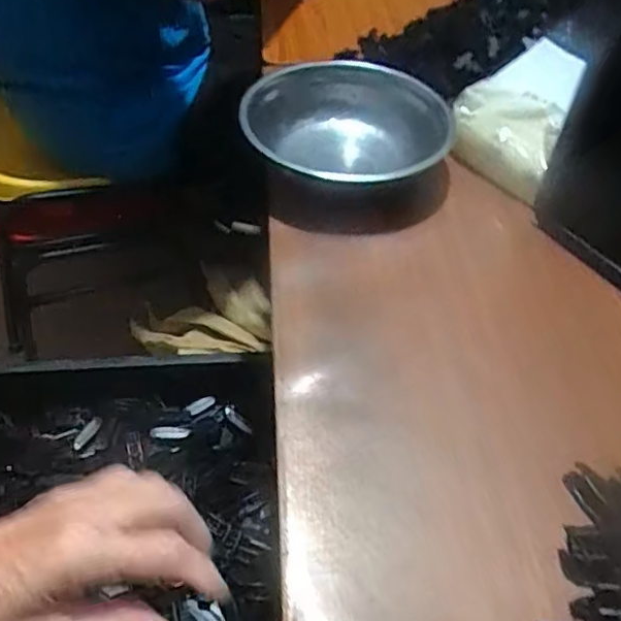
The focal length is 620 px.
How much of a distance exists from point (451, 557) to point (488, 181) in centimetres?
39.7

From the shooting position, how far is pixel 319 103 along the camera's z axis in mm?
685

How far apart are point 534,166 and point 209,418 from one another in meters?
0.524

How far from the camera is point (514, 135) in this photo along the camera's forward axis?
62.2cm

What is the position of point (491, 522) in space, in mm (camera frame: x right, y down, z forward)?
(118, 138, 403)

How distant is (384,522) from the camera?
1.295 ft

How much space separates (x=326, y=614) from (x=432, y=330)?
0.240m

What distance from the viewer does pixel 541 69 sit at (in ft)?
2.296

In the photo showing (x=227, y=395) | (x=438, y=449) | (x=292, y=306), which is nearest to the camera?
(x=438, y=449)

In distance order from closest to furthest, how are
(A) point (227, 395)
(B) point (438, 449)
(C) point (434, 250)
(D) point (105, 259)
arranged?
(B) point (438, 449) → (C) point (434, 250) → (A) point (227, 395) → (D) point (105, 259)

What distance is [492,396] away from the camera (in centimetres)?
47.4

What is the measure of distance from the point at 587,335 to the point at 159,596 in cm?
52.3

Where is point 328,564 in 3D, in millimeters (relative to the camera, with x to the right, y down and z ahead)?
(11, 153, 374)

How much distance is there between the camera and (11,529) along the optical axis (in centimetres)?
30.2

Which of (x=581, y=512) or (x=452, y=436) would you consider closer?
(x=581, y=512)

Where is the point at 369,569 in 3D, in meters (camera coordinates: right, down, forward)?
(0.036, 0.157, 0.375)

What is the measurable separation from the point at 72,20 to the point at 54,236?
34.6 cm

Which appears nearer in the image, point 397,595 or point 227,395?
point 397,595

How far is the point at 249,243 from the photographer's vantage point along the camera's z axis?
57.34 inches

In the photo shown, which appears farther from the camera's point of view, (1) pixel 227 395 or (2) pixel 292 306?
(1) pixel 227 395

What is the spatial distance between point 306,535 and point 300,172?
0.318 m

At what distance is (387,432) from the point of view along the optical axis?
0.440m

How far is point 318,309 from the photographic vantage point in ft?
1.666
